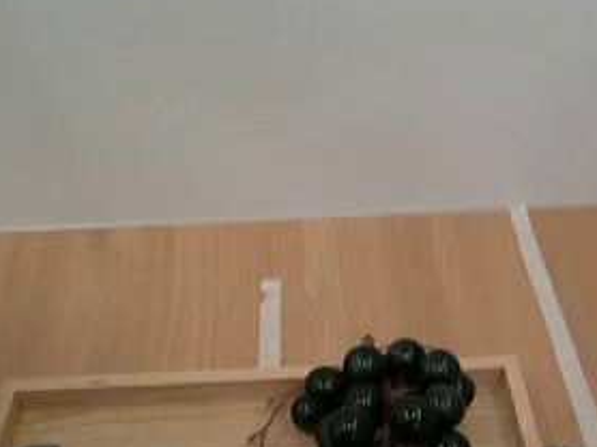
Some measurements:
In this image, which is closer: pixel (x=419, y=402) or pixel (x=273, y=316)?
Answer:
Pixel (x=419, y=402)
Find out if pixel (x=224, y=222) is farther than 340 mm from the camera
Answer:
Yes
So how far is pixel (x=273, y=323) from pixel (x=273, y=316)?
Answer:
6 mm
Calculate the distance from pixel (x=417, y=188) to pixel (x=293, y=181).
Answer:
81 mm
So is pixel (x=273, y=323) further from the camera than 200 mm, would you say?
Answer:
Yes
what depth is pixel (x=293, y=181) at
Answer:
536 mm
